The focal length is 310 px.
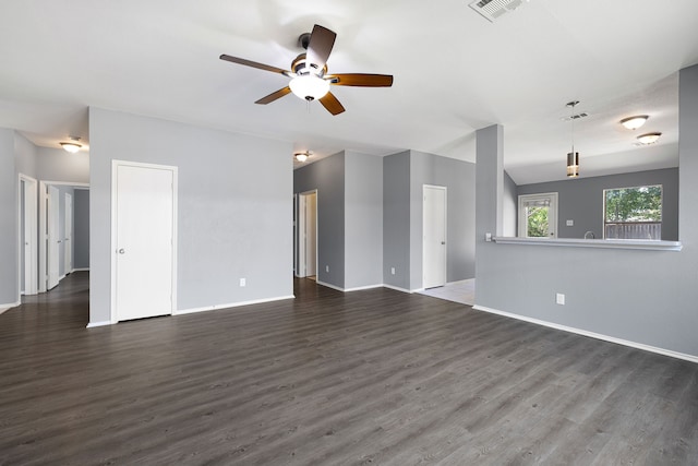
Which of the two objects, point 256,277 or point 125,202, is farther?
point 256,277

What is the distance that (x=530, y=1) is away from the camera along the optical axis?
2.02 metres

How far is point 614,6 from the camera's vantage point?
2.04m

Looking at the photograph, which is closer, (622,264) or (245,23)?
(245,23)

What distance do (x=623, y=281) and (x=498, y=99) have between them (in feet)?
7.72

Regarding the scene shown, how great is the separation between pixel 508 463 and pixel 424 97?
327 centimetres

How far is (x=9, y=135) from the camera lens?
15.0 ft

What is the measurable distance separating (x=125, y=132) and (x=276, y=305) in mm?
3051

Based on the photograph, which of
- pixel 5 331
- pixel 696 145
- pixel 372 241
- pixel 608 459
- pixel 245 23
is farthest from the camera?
pixel 372 241

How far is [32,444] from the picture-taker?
1.73 meters

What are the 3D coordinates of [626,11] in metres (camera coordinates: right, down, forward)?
(1.87, -1.49, 2.09)

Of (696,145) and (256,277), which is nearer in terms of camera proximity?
(696,145)

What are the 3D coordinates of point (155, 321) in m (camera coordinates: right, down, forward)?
(-2.48, 1.13, 3.99)

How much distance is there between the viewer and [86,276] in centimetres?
730

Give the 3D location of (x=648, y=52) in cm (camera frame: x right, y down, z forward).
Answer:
(250, -150, 260)

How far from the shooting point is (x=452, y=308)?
468 centimetres

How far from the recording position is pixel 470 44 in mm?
2459

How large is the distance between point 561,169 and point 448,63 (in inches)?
240

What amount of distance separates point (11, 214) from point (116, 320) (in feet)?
8.53

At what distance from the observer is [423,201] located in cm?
596

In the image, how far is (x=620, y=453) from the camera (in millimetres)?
1692

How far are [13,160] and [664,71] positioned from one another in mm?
8126

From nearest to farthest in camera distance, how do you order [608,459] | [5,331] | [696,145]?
[608,459] → [696,145] → [5,331]
